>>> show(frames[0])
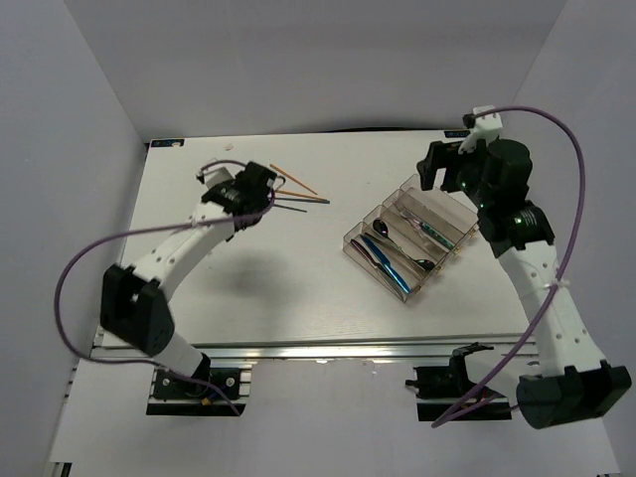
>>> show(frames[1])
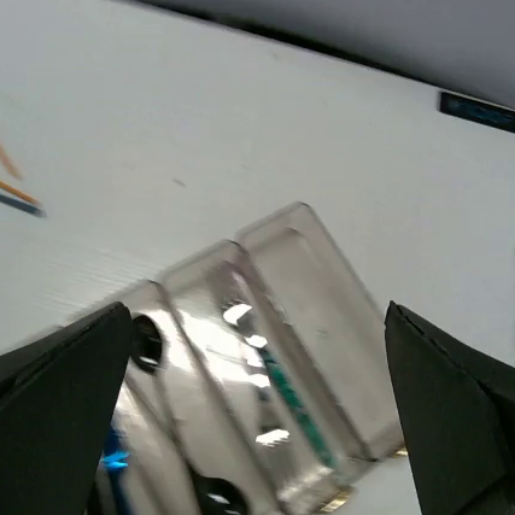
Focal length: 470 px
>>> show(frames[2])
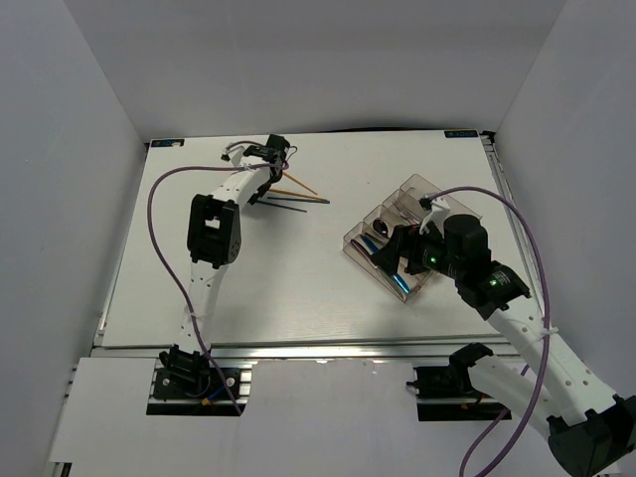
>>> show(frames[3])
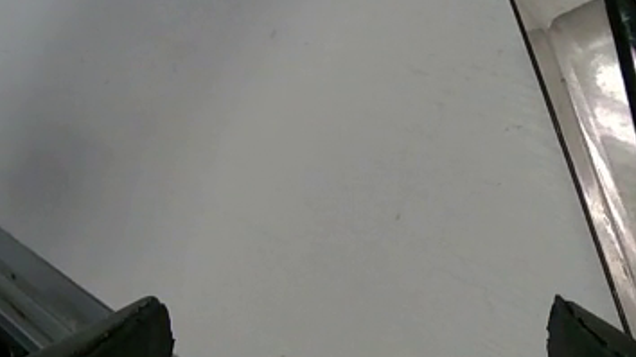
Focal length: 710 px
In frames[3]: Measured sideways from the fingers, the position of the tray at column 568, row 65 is 9.1 centimetres to the right.
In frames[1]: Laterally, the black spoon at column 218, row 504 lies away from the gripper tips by 4.4 centimetres to the left.
